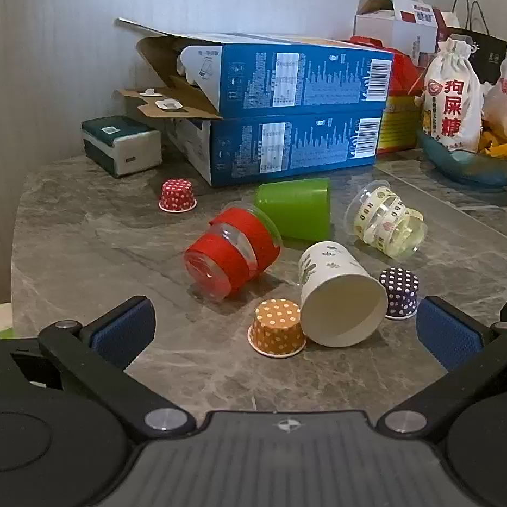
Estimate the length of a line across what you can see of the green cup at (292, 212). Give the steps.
Real span ≈ 6.3 cm
Opposite edges: (292, 181), (293, 238)
Apparent span = √((293 − 292)² + (238 − 181)²) = 57 px
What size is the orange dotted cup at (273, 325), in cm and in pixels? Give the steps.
Real span ≈ 4.8 cm
Opposite edges: (269, 299), (280, 357)
Apparent span = √((280 − 269)² + (357 − 299)²) = 59 px
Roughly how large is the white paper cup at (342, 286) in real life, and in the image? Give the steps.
Real span ≈ 8.8 cm
Opposite edges: (340, 245), (346, 346)
Apparent span = √((346 − 340)² + (346 − 245)²) = 101 px
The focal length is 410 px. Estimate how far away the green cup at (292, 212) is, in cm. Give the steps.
Distance from the camera = focal length × real span ÷ apparent span = 410 × 6.3 ÷ 57 = 45.3 cm
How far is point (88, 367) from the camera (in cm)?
7.2
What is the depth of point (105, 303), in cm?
34.5
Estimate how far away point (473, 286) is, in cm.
40.5
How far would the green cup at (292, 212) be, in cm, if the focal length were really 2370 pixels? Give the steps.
Distance from the camera = focal length × real span ÷ apparent span = 2370 × 6.3 ÷ 57 = 261.9 cm
